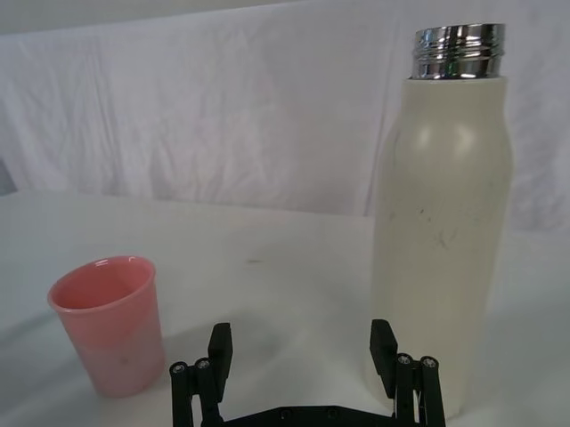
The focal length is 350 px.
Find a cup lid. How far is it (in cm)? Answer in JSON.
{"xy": [110, 322], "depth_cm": 22.0}
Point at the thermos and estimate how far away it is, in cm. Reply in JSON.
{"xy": [443, 221], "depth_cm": 16.8}
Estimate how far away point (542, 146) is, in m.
0.47
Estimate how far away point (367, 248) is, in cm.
43.6
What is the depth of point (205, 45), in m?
0.57
